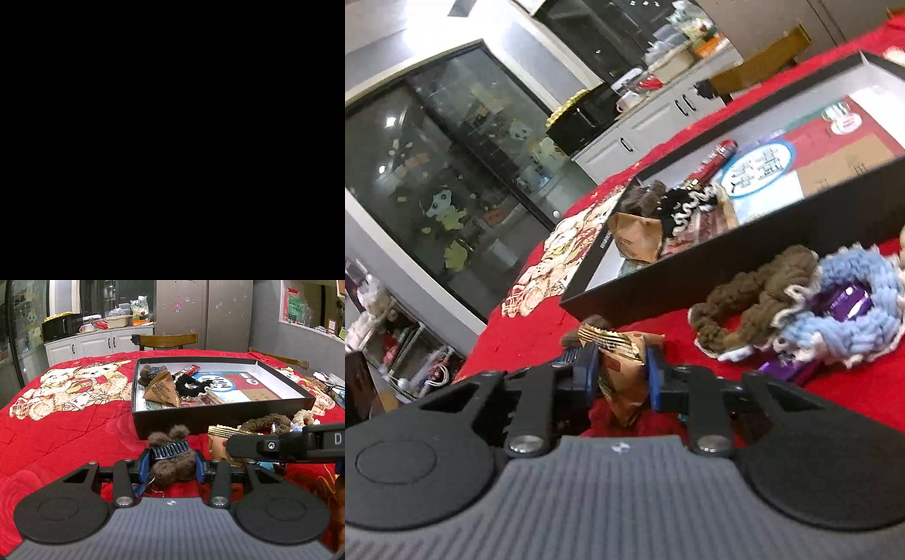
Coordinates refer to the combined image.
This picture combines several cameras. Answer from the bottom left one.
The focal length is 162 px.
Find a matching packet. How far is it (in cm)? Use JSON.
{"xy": [163, 392], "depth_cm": 23.3}
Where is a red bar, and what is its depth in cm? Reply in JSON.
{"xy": [190, 369], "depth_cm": 33.8}
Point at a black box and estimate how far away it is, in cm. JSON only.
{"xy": [215, 420], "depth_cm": 19.2}
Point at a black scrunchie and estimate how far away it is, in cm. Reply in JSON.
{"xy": [192, 386], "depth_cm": 27.0}
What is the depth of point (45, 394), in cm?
29.0
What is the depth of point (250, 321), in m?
1.262
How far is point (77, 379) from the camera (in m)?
0.354
